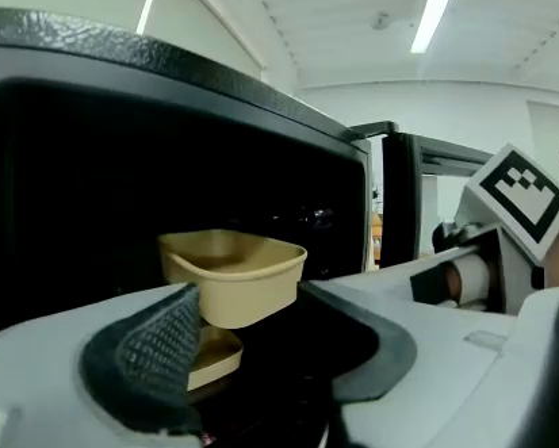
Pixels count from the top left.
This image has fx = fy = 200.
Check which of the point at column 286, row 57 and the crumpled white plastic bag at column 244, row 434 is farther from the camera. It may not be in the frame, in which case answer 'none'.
none
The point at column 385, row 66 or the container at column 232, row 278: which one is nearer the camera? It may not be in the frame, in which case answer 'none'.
the container at column 232, row 278
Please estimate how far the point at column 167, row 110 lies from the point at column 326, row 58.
about 3.40 meters
